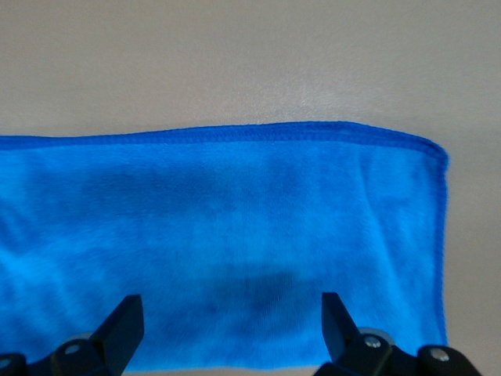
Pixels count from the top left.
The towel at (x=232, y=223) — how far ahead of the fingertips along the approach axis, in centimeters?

1.6

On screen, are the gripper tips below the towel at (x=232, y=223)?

yes

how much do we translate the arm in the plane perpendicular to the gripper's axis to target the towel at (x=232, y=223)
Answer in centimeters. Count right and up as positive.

[-0.1, +3.8]

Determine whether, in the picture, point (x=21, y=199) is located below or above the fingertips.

above

